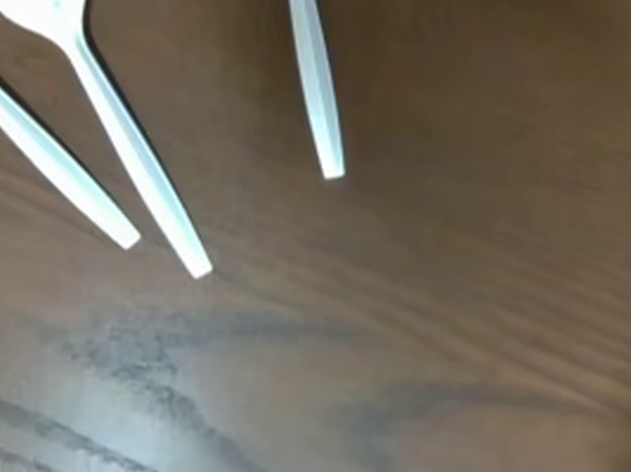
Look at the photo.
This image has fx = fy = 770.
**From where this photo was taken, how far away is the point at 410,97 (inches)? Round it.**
12

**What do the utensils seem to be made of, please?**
They seem to be made of plastic.

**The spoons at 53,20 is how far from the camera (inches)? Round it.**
11

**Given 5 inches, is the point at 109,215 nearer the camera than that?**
No

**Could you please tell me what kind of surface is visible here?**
It is a brown surface with a wood-grain pattern.

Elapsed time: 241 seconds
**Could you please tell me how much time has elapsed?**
The elapsed time is 241 seconds.

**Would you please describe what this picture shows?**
The picture shows the pale handles of three utensils coming in from the top and left edges, with the rest of the view left empty.

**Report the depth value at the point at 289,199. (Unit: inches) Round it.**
12

